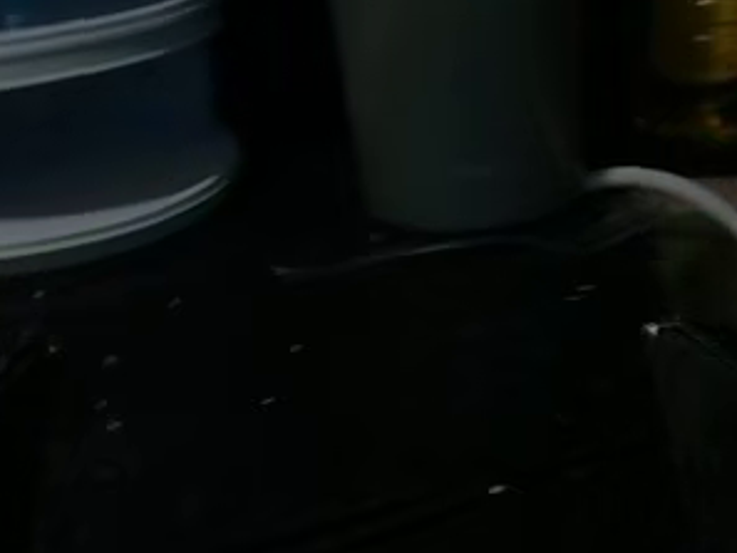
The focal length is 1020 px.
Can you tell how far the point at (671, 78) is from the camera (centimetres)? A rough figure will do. 59 cm
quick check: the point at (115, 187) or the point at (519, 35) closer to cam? The point at (519, 35)
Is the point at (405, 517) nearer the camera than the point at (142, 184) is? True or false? True
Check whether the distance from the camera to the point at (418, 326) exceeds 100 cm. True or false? False
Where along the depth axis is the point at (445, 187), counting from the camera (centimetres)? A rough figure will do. 47 cm
